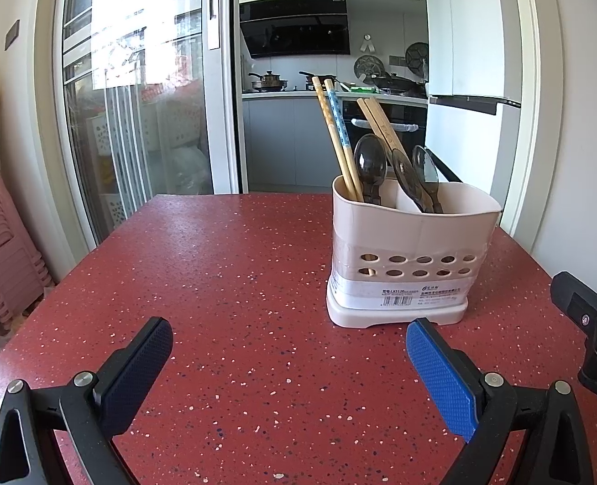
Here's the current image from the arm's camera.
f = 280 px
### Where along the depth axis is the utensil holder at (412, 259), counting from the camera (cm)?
It's about 22.1 centimetres away.

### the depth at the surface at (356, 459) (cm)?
It's 14.9 centimetres away.

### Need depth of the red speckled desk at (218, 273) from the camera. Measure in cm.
Roughly 34.5 centimetres from the viewpoint.

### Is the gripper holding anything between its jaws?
No, the gripper's jaws are open and empty.

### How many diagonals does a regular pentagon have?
A regular pentagon has five diagonals.

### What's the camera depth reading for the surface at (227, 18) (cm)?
The depth is 43.4 centimetres.

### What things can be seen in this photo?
There is a red speckled table, a pale holder with chopsticks and dark spoons, two gripper jaws, a sliding glass door, and a kitchen with a counter and pans behind.

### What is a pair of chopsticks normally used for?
Chopsticks are normally used for picking up food and eating it.

